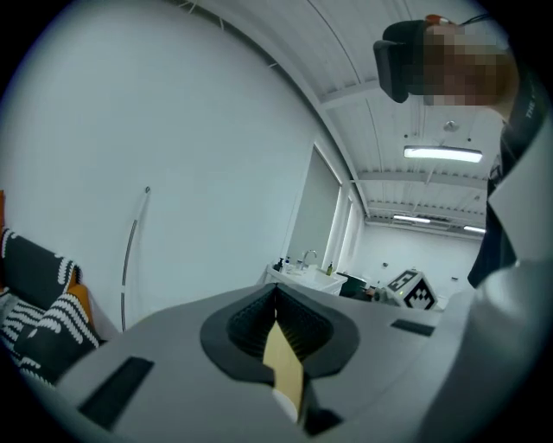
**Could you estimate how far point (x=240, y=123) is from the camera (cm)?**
Looks like 79.9 centimeters.

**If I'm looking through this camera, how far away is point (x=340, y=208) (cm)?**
255.0 centimeters or so.

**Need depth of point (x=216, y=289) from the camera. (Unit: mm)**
Around 823 millimeters.

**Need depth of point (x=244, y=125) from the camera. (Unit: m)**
0.820 meters or so.

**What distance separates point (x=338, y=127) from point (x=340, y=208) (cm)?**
About 154.1 centimeters.

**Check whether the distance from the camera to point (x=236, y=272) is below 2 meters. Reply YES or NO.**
YES

